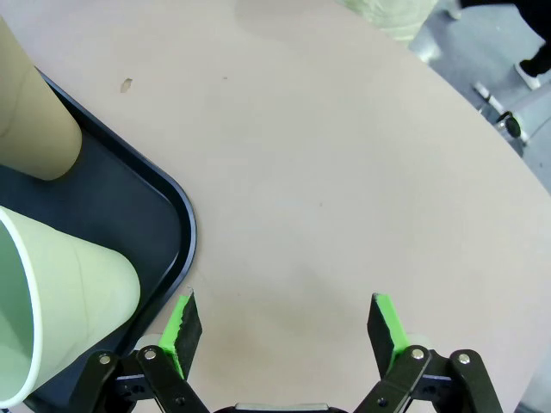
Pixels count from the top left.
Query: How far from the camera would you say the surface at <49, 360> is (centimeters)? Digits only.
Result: 8.1
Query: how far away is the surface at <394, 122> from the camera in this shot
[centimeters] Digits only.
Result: 28.4
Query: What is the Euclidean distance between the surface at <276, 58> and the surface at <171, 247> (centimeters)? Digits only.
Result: 20.1
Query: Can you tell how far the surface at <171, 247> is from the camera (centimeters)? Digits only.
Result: 23.6
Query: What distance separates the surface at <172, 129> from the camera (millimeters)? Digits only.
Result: 256
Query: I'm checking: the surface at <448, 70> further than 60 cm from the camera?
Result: Yes
